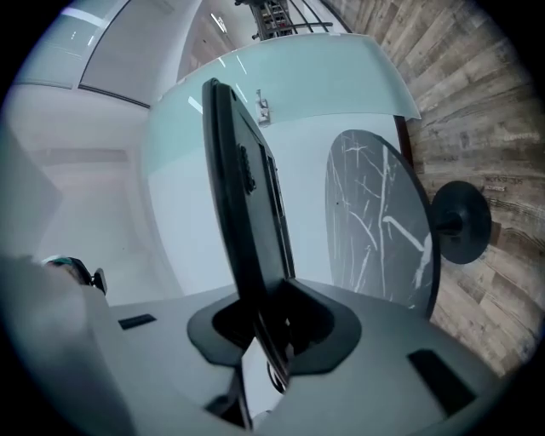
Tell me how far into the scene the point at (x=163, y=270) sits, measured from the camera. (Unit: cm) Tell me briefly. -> The range from the camera to the point at (x=163, y=270) is 163.8 cm.
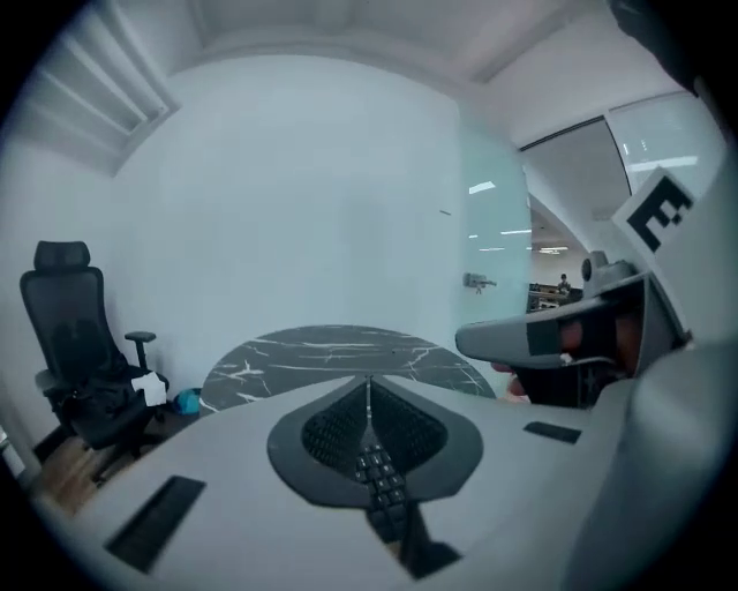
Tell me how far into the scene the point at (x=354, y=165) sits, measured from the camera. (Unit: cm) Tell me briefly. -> The range from the camera to the point at (x=354, y=165) is 81.0 cm.
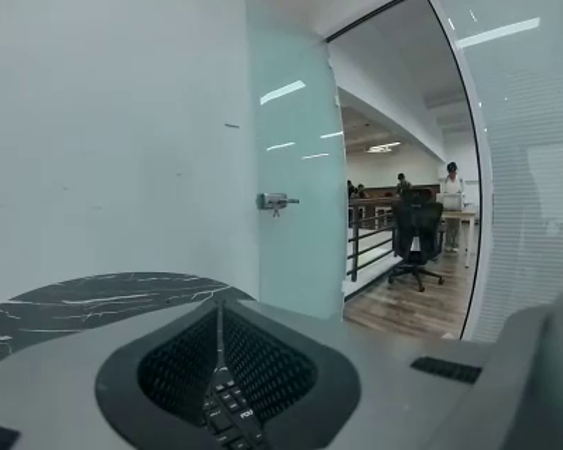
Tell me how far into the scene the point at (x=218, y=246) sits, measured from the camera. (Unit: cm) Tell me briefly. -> The range from the camera to the point at (x=218, y=246) is 101.3 cm.
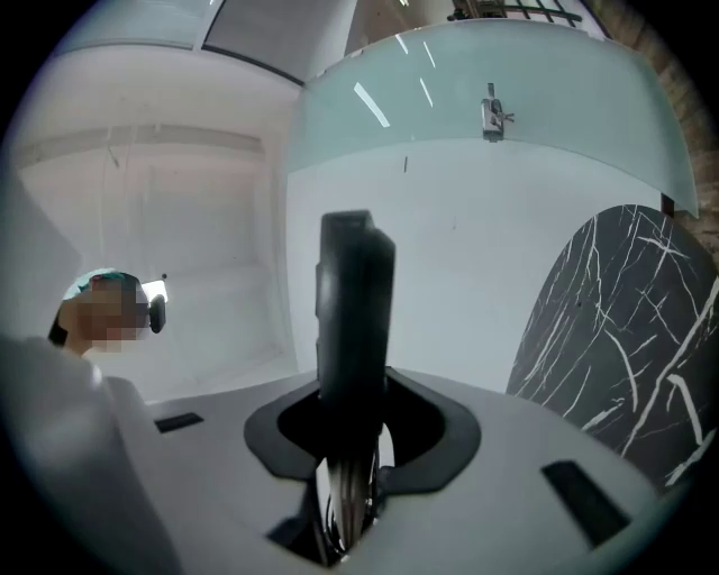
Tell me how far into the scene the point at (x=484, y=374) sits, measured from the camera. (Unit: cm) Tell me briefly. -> The range from the camera to the point at (x=484, y=374) is 72.2 cm.
